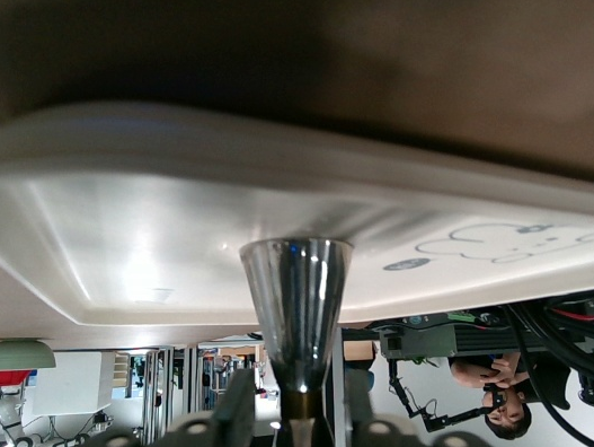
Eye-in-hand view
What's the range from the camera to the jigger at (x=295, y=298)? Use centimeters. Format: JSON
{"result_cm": 13.2}
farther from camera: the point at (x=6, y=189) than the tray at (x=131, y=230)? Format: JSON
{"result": false}
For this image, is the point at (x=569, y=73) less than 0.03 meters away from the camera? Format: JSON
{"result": false}
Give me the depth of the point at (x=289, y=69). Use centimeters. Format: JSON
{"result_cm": 6.3}
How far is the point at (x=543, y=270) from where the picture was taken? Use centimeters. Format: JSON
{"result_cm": 20.3}
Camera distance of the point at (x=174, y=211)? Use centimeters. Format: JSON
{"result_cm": 10.5}
